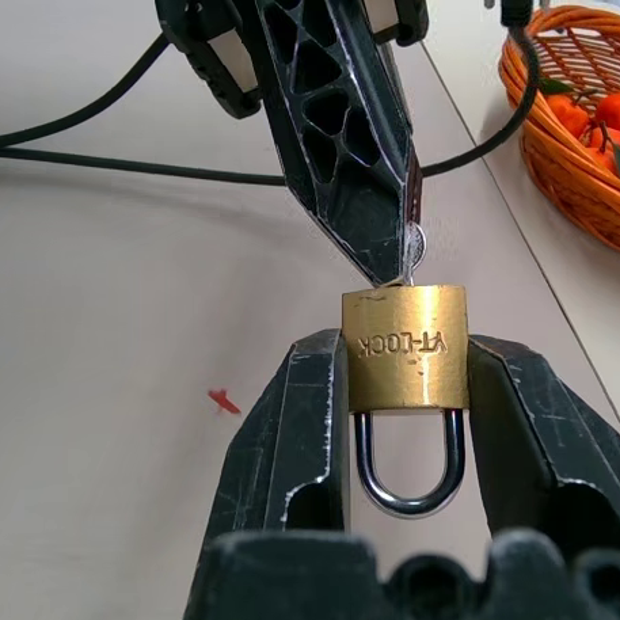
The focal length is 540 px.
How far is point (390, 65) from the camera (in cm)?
12.1
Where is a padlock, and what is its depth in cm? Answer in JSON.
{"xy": [406, 333], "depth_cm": 10.3}
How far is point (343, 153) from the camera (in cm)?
10.6
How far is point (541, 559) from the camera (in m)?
0.057
